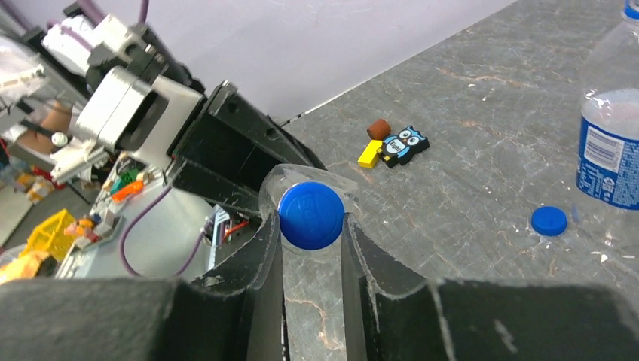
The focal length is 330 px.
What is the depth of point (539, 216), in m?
0.34
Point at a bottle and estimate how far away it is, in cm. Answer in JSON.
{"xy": [606, 192], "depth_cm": 25.6}
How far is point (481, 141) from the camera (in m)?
0.45
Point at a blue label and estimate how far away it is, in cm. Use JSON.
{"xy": [609, 152], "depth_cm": 23.1}
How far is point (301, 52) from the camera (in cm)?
72.1
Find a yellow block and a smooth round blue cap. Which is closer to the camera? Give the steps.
Yellow block: pixel (369, 157), depth ≈ 51.3 cm
Smooth round blue cap: pixel (311, 210), depth ≈ 13.8 cm
Depths: 13.8 < 51.3
Answer: smooth round blue cap
